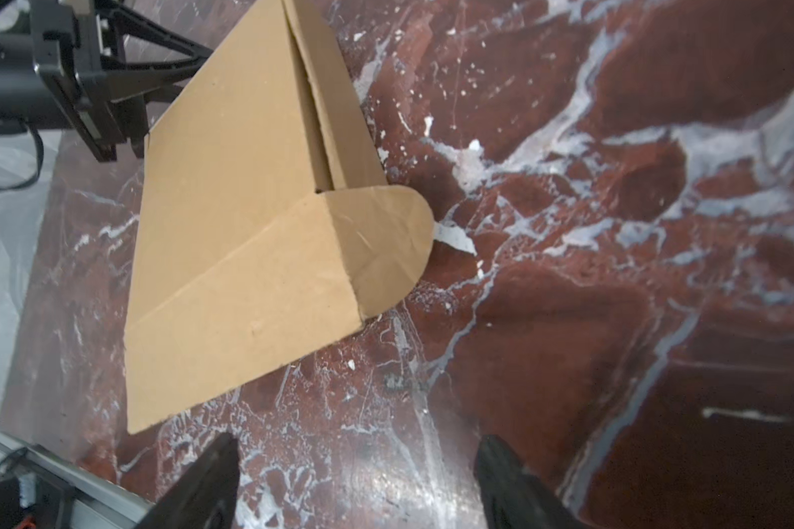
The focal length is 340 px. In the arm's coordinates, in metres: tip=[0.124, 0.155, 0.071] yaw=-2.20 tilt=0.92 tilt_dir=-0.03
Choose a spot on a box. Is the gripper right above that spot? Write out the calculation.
Box: at (237, 213)
Spot straight below the gripper: (441, 414)
Error right in the image ≈ -0.069 m
Error up in the image ≈ 0.083 m
Image right, in the arm's axes = (cos(yaw), sin(yaw)) = (cos(-2.20), sin(-2.20)) = (-0.589, -0.808)
Image up, in the arm's axes = (-sin(yaw), cos(yaw)) = (0.808, -0.589)
Move = error right × image right + error up × image up = -0.069 × (-0.589, -0.808) + 0.083 × (0.808, -0.589) = (0.108, 0.007) m
Target = tip + move = (0.124, 0.155) + (0.108, 0.007) = (0.232, 0.162) m
Length of the move = √(0.108² + 0.007²) = 0.108 m
Lined up (within 0.02 m)? 0.108 ≥ 0.02, so no
